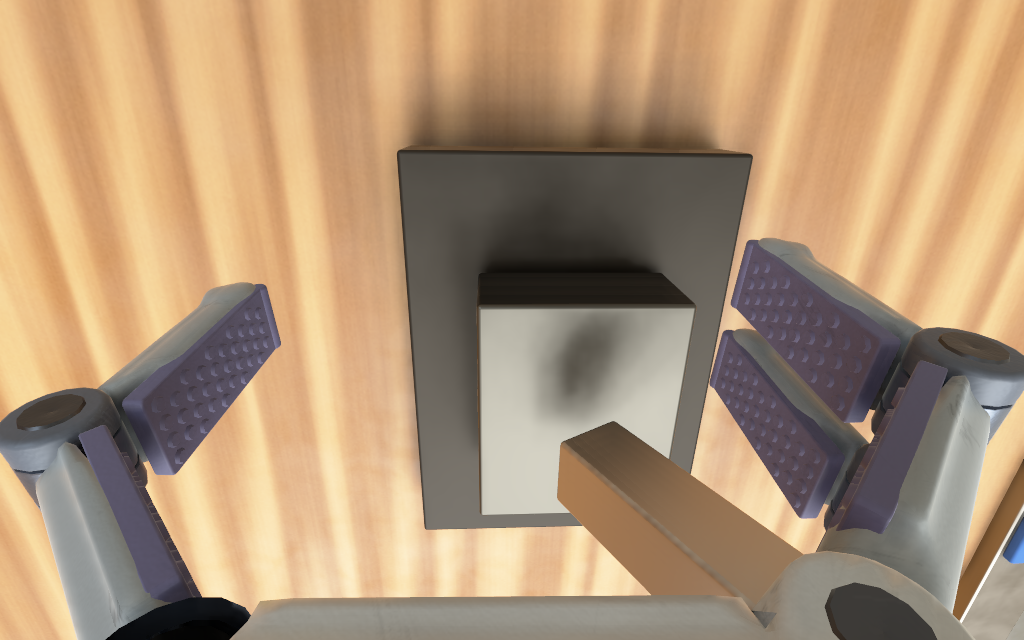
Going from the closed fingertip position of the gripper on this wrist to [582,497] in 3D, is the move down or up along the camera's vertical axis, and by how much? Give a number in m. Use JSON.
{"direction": "down", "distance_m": 0.065}

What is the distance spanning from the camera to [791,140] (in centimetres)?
25.0

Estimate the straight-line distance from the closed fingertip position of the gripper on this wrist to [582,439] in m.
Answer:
0.073

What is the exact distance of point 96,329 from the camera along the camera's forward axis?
27.3cm

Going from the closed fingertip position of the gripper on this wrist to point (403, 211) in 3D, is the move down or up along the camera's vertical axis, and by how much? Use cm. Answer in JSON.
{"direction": "up", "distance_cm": 4.8}

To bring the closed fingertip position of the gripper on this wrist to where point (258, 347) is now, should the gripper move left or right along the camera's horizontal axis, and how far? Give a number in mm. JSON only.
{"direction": "left", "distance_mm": 60}

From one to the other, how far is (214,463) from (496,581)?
214mm

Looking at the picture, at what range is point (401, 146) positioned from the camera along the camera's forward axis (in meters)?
0.243

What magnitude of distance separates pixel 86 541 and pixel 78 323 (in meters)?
0.282

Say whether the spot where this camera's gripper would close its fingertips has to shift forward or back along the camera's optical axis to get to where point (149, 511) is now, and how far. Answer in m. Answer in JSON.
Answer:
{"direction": "back", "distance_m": 0.066}

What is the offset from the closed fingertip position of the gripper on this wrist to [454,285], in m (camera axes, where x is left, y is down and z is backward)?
(0.025, -0.015, -0.105)

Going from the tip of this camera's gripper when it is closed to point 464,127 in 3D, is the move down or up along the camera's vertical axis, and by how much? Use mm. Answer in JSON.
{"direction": "up", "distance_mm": 94}

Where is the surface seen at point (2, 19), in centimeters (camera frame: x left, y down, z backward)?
(22.5, -13.3, -21.5)

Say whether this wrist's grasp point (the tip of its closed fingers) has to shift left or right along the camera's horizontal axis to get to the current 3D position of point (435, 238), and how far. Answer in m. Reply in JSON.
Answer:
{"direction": "left", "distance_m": 0.033}

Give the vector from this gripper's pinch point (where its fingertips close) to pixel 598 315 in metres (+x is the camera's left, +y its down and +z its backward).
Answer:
(-0.037, 0.000, -0.066)

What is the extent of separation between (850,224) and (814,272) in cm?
21.4

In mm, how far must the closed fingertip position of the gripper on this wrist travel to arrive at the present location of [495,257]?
105

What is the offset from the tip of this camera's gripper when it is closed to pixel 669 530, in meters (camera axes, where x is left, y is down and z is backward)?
(-0.048, 0.063, -0.011)

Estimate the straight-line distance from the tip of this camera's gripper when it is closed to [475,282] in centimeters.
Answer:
10.8

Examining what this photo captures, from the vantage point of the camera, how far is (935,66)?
240 millimetres
